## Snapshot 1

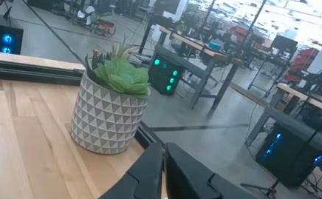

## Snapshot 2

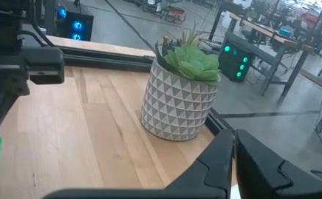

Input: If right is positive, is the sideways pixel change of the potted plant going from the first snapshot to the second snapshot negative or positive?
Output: Positive.
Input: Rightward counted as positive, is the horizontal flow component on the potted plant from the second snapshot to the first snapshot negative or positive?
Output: Negative.
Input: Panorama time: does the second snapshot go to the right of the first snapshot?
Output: No.
